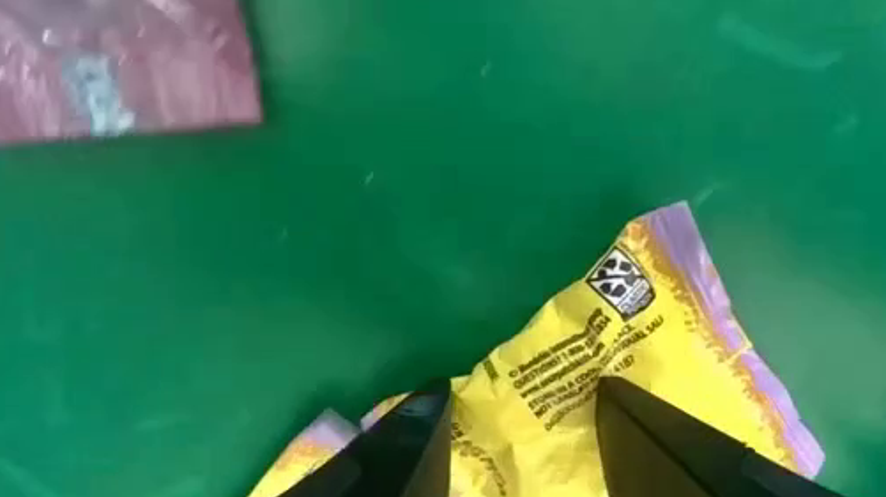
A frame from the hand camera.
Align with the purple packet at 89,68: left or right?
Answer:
Left
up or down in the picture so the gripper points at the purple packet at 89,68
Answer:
Up
